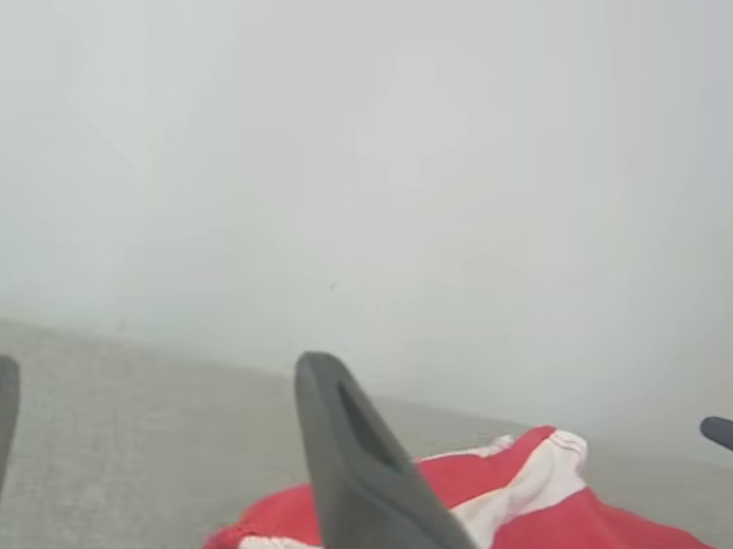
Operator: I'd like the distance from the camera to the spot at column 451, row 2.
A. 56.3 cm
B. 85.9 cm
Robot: A. 56.3 cm
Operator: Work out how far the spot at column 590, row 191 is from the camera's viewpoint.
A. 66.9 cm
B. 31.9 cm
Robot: A. 66.9 cm
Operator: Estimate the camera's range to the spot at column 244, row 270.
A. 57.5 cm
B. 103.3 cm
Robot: A. 57.5 cm
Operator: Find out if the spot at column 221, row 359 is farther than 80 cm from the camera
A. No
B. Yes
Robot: A. No
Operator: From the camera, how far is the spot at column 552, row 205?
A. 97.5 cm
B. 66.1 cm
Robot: B. 66.1 cm
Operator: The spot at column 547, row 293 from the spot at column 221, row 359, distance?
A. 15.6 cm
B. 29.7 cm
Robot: B. 29.7 cm
